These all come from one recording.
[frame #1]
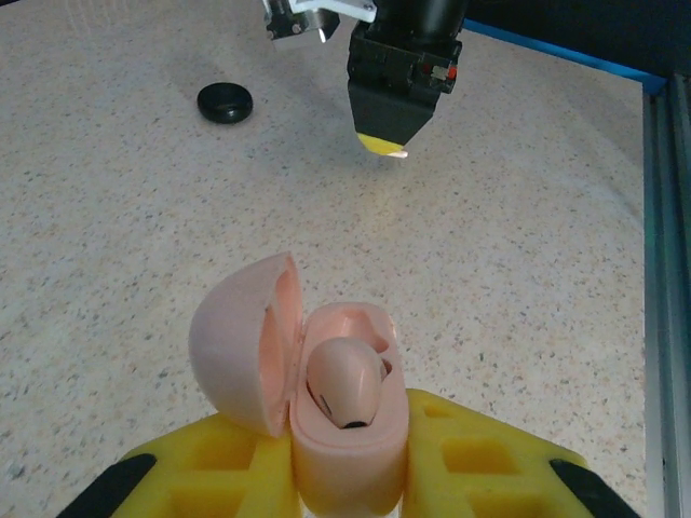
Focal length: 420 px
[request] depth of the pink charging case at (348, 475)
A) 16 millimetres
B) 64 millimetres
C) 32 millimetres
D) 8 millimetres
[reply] B
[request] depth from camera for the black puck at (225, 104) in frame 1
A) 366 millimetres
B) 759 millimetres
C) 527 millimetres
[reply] A
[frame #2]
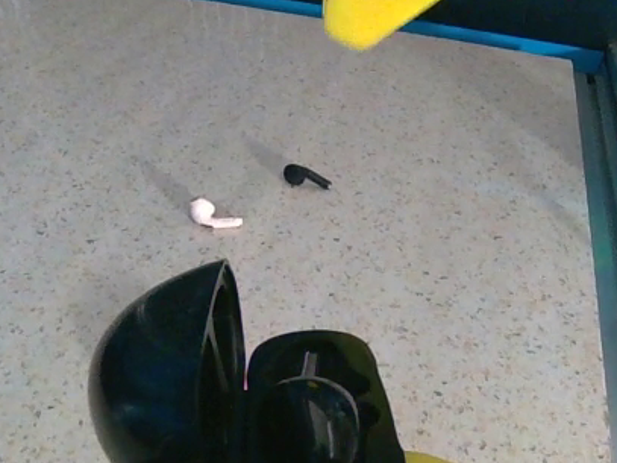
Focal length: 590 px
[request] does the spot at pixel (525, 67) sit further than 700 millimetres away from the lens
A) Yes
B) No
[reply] B
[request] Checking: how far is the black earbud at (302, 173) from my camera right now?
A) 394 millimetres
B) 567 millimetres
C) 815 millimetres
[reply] A
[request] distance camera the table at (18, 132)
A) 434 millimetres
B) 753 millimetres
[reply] A
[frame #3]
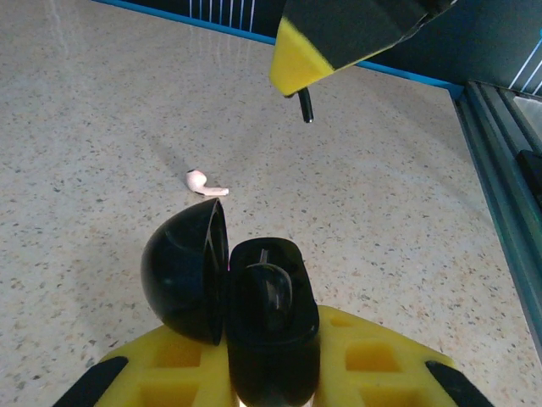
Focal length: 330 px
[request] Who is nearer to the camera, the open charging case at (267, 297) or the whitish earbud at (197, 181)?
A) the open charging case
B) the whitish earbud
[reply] A
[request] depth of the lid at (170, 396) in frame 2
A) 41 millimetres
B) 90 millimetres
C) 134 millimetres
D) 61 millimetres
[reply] D
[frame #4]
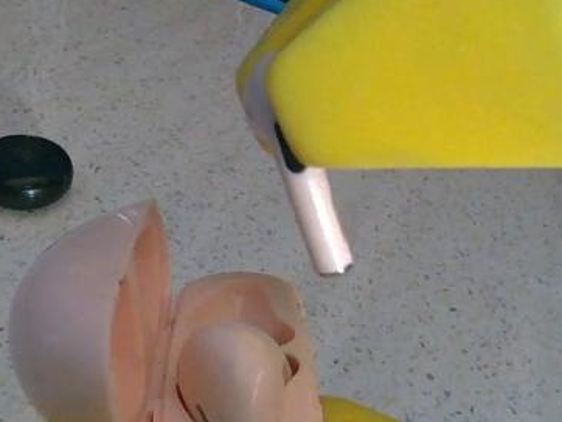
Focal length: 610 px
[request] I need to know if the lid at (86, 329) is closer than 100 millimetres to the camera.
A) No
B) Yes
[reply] B
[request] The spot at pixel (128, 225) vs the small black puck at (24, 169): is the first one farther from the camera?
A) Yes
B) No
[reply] B
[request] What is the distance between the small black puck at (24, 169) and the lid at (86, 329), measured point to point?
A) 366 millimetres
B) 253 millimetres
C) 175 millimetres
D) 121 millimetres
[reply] B
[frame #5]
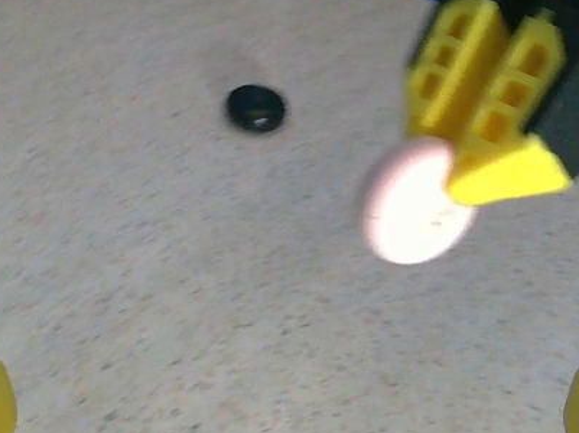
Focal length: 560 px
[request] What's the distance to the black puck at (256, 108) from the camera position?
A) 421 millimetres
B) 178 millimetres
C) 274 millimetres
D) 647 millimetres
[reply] A
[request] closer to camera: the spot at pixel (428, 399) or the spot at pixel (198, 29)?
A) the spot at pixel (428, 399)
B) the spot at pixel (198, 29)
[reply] A
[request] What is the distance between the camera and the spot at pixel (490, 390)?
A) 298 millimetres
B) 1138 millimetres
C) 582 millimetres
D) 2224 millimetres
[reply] A
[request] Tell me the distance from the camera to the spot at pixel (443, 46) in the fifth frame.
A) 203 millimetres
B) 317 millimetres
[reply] A
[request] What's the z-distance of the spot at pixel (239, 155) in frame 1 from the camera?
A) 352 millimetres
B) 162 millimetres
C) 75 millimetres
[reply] A
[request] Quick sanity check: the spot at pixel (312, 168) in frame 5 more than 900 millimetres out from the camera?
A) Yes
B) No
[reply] B
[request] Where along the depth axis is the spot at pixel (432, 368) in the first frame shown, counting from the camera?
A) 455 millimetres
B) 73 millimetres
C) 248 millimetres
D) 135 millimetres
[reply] C
